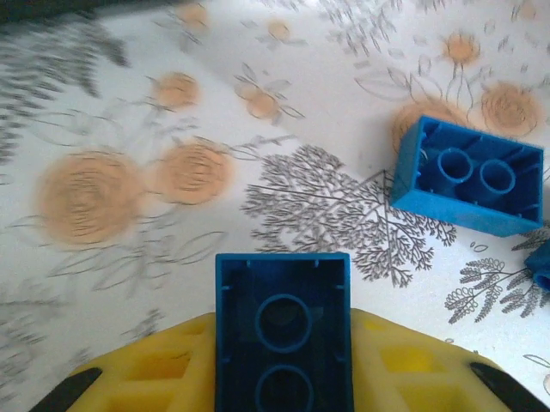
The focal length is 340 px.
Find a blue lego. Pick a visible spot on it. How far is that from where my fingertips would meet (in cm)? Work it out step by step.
Where the fingertips would meet: pixel (284, 328), depth ≈ 9.4 cm
Blue lego: pixel (284, 328), depth ≈ 8.3 cm
Forward = object depth - fingertip depth = 8.3 - 9.4 = -1.1 cm
Right of the fingertips ≈ 0.0 cm
Down from the fingertips ≈ -0.4 cm
Distance = √(forward² + right² + down²) = √((-1.1)² + 0.0² + (-0.4)²) = 1.2 cm
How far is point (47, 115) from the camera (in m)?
0.139
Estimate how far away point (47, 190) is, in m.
0.129
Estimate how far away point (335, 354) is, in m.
0.080
